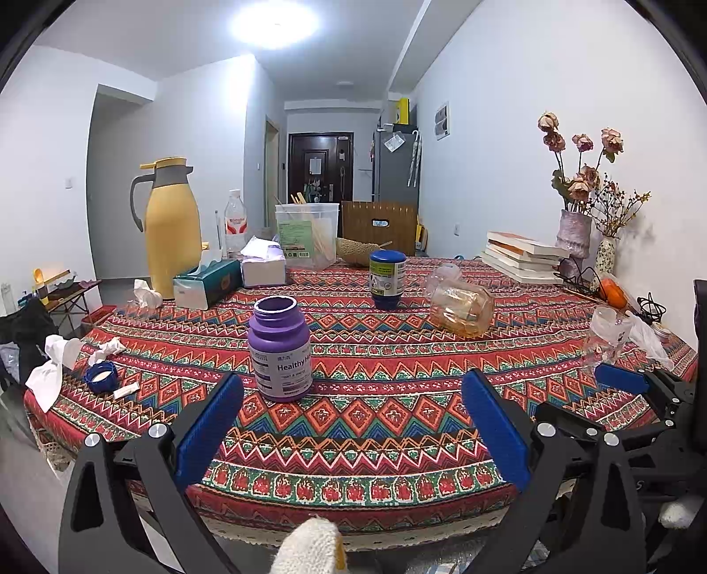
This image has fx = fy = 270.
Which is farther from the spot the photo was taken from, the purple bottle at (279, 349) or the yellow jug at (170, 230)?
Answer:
yellow jug
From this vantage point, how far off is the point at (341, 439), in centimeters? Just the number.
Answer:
21.9
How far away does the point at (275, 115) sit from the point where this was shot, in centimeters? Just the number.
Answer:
339.4
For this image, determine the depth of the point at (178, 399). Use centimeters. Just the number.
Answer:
24.2
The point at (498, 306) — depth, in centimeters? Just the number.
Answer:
51.2
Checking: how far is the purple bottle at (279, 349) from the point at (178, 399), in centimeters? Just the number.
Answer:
14.3
